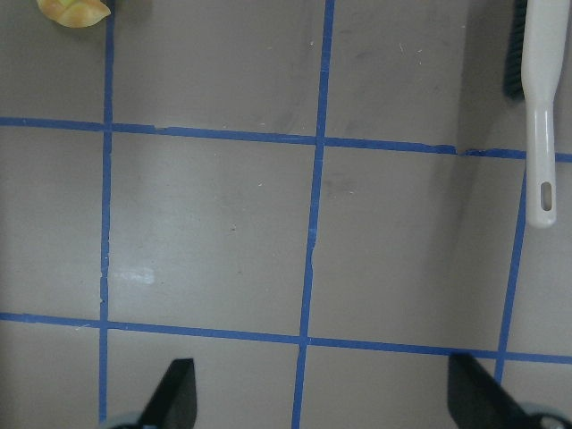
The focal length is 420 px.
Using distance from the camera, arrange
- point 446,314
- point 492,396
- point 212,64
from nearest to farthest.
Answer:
point 492,396
point 212,64
point 446,314

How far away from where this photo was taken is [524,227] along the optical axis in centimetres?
47.7

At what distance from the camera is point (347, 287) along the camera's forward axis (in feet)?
1.62

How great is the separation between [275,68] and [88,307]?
14.28 inches

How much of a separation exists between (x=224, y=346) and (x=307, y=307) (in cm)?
11.3

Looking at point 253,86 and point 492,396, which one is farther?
point 253,86

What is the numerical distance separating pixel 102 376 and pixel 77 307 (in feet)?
0.31

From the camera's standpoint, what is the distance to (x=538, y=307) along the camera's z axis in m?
0.49

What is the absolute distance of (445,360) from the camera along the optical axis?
501mm

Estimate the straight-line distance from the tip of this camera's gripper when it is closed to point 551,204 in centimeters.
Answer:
33.1

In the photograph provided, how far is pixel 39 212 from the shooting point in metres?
0.49

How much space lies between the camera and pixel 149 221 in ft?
1.61

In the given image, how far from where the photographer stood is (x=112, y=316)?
1.665 feet

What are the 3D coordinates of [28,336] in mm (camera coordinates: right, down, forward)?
(-323, 150, 514)

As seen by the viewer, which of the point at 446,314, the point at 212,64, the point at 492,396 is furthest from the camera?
the point at 446,314

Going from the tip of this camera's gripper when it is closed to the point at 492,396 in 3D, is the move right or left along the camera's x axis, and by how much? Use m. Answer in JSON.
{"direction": "right", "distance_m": 0.045}

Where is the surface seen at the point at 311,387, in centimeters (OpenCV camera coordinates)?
(3.0, 21.2, 51.1)

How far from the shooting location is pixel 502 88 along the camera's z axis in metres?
0.46

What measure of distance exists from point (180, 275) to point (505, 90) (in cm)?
42.6

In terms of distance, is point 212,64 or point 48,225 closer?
point 212,64

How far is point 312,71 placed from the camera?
1.514 ft

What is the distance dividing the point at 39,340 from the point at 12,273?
91mm

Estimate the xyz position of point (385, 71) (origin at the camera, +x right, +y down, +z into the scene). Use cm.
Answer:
(10.9, -15.9, 45.9)

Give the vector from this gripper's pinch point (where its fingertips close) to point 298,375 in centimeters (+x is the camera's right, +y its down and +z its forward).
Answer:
(0.1, 13.9, 35.0)

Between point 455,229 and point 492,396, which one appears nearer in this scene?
point 492,396

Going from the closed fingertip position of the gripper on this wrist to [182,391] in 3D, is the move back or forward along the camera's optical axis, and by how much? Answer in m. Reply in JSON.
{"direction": "back", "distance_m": 0.031}

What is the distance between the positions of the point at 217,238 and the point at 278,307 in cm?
11.0
